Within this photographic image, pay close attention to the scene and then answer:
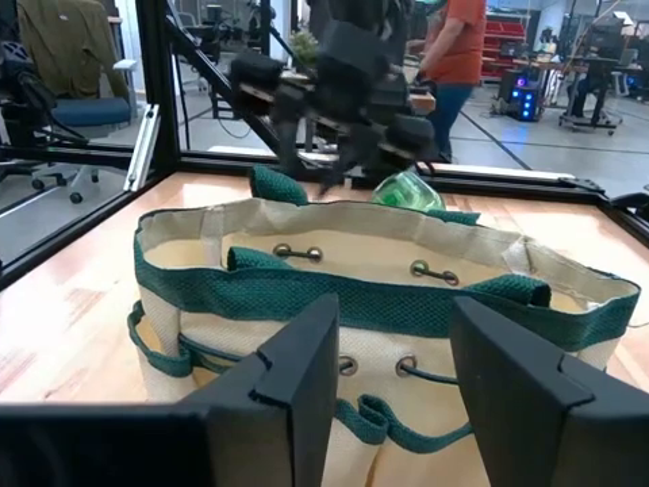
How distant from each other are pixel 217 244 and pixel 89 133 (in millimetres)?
2924

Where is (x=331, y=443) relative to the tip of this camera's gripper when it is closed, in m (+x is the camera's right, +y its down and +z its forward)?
(-0.016, 0.057, 0.058)

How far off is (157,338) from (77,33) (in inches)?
123.48

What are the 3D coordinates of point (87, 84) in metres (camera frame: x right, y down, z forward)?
(-1.452, -0.979, 2.811)

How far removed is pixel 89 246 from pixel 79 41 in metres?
2.785

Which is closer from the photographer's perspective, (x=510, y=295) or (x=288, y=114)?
(x=510, y=295)

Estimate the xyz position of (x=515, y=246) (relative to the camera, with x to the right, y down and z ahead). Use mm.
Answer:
(101, 2, 224)

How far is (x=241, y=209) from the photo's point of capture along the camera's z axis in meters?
0.228

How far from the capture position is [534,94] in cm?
465.6

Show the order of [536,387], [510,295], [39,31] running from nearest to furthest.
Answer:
[536,387], [510,295], [39,31]

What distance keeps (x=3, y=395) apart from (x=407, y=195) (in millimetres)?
369

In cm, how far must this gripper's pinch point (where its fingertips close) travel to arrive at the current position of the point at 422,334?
6.3

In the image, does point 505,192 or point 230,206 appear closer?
point 230,206

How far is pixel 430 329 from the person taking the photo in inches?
6.48

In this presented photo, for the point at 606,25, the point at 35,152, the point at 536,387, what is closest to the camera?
the point at 536,387

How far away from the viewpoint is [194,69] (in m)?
0.706

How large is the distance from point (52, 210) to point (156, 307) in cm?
287.8

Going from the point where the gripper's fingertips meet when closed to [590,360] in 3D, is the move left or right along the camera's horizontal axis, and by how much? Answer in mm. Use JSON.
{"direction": "right", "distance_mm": 86}

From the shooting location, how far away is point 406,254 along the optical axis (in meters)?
0.243

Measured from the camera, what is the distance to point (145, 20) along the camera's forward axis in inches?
25.93

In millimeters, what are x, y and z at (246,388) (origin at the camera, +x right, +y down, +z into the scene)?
(-11, 21, 63)

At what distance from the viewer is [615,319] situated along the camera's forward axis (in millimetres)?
165

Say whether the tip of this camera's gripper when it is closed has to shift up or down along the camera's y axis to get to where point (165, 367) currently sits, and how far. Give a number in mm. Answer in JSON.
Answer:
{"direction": "down", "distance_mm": 31}

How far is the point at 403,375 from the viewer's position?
0.547 ft

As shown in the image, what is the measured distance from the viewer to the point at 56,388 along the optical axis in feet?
1.018

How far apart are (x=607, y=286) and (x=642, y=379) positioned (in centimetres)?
21.4

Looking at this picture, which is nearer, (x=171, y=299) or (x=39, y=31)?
(x=171, y=299)
